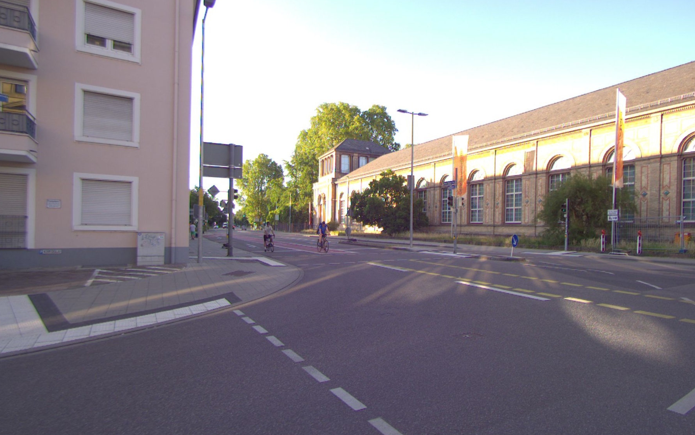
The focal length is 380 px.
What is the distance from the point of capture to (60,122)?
38.8 ft

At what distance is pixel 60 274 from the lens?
392 inches

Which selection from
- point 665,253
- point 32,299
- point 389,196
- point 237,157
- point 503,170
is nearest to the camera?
point 32,299

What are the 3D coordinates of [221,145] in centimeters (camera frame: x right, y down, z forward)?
(-590, -325, 1815)

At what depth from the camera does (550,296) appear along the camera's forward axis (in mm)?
8186

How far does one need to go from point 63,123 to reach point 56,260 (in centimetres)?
403

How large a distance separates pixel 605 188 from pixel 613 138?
3.62 m

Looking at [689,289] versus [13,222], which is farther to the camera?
[13,222]

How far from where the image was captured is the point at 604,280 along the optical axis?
1071cm

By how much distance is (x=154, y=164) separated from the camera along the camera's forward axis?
13056 mm

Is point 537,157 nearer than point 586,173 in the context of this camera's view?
No

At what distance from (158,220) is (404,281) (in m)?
8.61

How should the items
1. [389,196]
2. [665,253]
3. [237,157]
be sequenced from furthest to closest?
[389,196] → [665,253] → [237,157]

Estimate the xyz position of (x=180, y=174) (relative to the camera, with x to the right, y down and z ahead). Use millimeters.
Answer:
(-5823, -1442, 13478)

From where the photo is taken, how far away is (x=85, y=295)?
7.53m

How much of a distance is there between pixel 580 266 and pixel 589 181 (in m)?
16.4

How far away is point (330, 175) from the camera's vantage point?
7567 cm

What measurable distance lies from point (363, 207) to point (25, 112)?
3799cm

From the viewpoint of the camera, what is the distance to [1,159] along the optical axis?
11152mm

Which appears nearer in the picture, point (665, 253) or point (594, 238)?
point (665, 253)

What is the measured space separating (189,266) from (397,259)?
8094 millimetres

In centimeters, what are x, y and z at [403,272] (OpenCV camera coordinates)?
(182, 171, 1240)

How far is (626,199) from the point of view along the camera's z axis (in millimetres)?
25516
